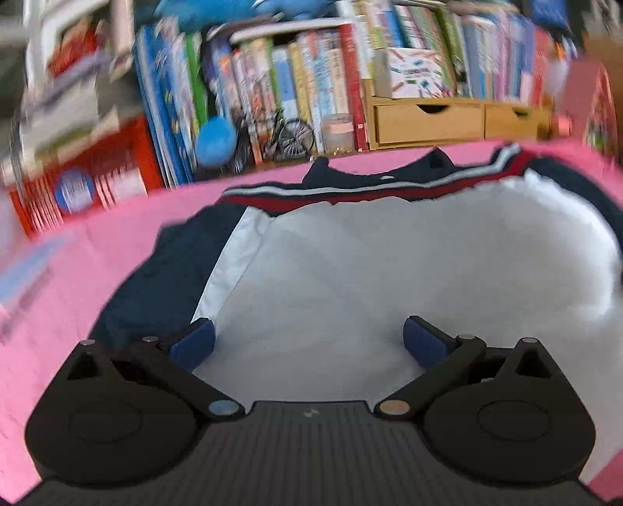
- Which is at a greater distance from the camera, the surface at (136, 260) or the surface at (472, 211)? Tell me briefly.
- Farther: the surface at (136, 260)
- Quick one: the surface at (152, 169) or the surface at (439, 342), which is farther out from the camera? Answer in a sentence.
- That's the surface at (152, 169).
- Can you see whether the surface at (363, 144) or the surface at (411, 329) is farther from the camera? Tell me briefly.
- The surface at (363, 144), by depth.
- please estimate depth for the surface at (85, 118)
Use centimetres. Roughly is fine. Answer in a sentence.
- I'd say 28 centimetres.
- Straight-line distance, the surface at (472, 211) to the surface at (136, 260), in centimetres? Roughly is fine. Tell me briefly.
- 31 centimetres
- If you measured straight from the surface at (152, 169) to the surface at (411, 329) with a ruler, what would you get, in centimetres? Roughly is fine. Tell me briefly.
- About 45 centimetres.
